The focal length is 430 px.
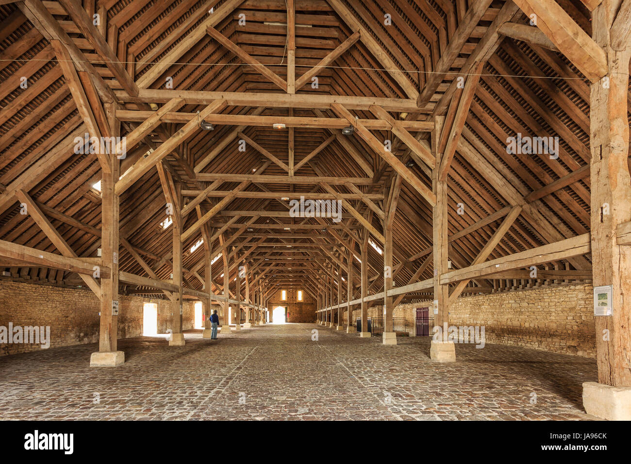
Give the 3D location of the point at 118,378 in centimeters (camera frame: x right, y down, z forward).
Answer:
(-327, 244, 722)

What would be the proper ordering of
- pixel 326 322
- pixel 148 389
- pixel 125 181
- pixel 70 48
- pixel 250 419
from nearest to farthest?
pixel 250 419 → pixel 148 389 → pixel 70 48 → pixel 125 181 → pixel 326 322

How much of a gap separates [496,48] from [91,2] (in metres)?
6.97

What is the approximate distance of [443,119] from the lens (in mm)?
9961

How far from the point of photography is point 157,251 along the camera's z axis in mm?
16625

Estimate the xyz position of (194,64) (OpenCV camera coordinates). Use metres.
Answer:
(-2.65, -3.67, 9.54)

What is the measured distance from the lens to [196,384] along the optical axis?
6660mm

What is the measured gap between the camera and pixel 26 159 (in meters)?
9.20

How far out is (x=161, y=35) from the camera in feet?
28.9

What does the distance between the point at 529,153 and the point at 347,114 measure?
3.88 m

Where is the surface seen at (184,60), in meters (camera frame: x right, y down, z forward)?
(-2.94, -3.83, 9.72)

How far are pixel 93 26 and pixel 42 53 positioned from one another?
1.27 metres

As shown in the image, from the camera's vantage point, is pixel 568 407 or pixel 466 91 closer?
pixel 568 407

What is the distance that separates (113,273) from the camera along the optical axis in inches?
365

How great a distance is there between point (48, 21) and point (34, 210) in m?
4.56

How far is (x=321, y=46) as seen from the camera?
408 inches

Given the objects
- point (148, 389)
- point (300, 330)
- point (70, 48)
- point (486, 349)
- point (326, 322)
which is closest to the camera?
point (148, 389)

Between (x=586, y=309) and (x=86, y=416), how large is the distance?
10708 mm

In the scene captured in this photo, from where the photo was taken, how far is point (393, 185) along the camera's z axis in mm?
13312

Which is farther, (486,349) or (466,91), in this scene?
(486,349)

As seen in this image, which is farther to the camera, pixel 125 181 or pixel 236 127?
pixel 236 127

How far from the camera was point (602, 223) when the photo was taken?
4.77 meters

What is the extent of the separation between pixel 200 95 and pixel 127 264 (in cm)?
875
